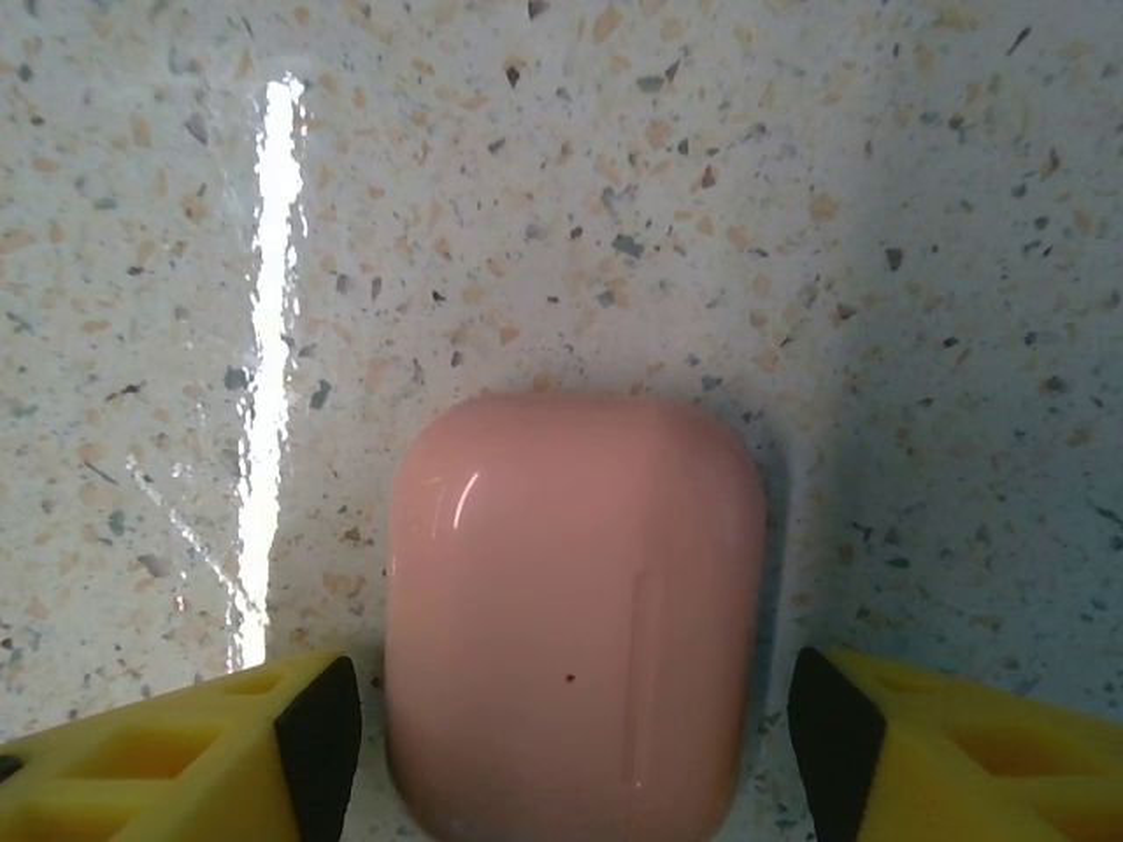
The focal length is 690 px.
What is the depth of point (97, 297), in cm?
8.9
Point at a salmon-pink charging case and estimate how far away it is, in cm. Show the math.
Location: (579, 535)
Edge pixels: (388, 615), (753, 625)
Size in the image = √((753 − 388)² + (625 − 615)²) = 365 px
True size ≈ 4.2 cm
Depth = focal length × true size / size in the image = 690 × 4.2 / 365 = 7.9 cm
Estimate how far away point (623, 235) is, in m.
0.09
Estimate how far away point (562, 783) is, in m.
0.08
